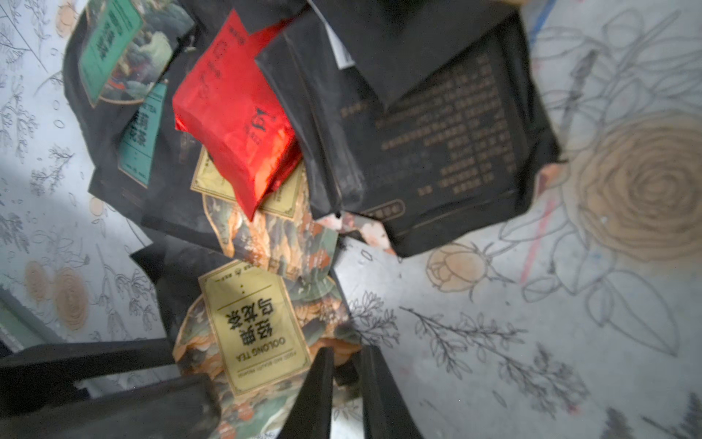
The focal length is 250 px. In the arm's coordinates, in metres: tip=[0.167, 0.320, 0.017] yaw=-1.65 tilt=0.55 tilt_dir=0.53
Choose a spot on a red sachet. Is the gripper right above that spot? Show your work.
Red sachet: at (227, 108)
Where the gripper would land: (351, 356)
Gap right in the image: about -0.037 m
Gap up in the image: about 0.085 m
Image right, in the arm's axes = (cos(yaw), sin(yaw)) = (cos(-1.65), sin(-1.65)) = (-0.079, -0.997)
Image up, in the arm's axes = (-sin(yaw), cos(yaw)) = (0.997, -0.079)
Move = gap right * image right + gap up * image up = -0.037 * (-0.079, -0.997) + 0.085 * (0.997, -0.079) = (0.088, 0.030) m
New position = tip + move = (0.167, 0.320) + (0.088, 0.030) = (0.255, 0.350) m
Length of the move = sqrt(0.088^2 + 0.030^2) = 0.093 m
Lined up (within 0.02 m)? 0.093 >= 0.02, so no
